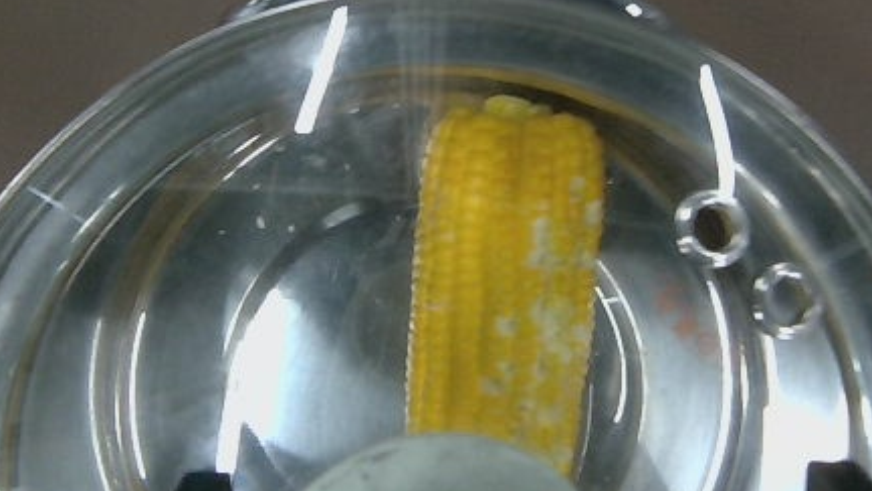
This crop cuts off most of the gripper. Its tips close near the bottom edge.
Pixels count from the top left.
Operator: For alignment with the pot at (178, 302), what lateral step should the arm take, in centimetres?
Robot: 9.3 centimetres to the left
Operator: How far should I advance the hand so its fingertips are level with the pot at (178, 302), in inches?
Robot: 4.9 inches
